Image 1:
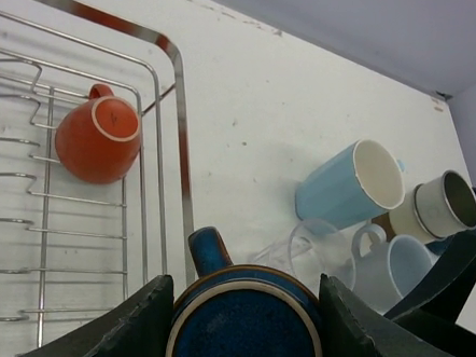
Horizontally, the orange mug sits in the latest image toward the left.
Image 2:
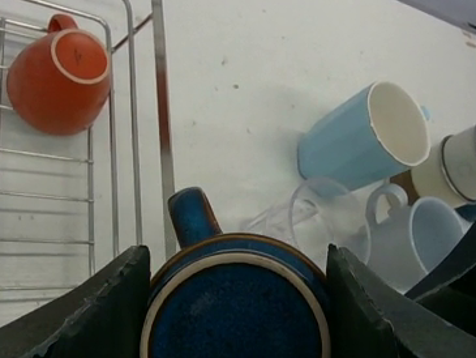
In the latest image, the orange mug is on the left.
